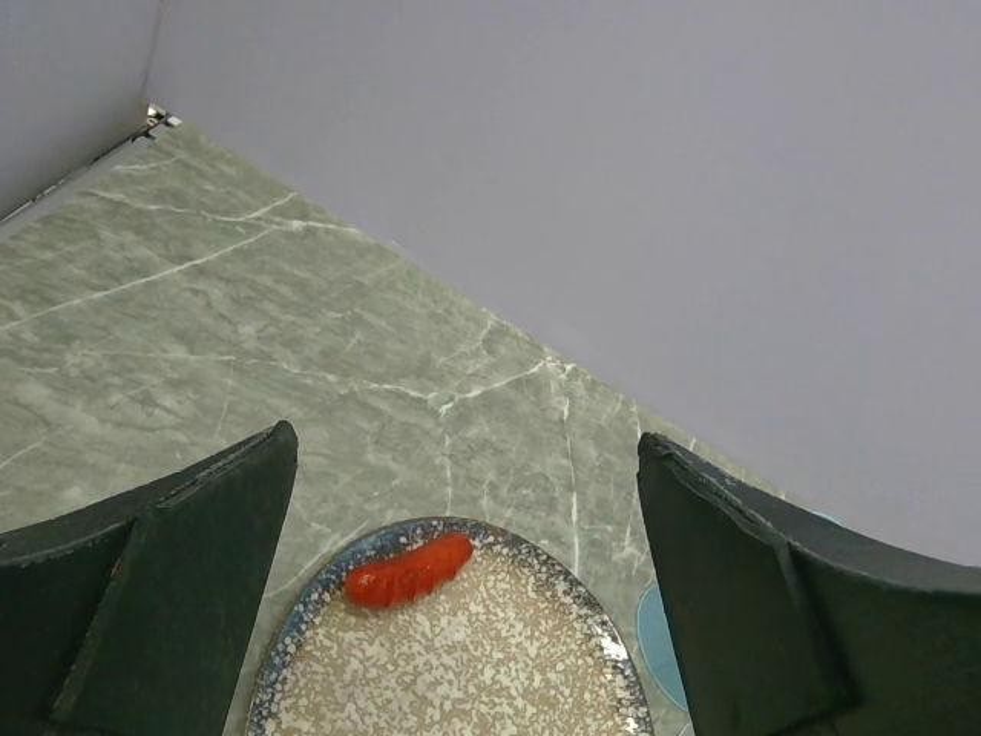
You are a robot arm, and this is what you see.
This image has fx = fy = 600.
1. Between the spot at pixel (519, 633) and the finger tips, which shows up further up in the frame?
the finger tips
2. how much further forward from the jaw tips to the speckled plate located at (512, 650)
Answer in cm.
3.0 centimetres
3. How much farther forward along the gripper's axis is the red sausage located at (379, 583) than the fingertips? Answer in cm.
4.6 centimetres
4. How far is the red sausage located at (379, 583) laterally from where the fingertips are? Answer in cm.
left: 5.9 centimetres
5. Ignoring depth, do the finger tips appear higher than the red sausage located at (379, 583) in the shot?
yes
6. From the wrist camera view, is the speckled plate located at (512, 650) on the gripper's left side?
no
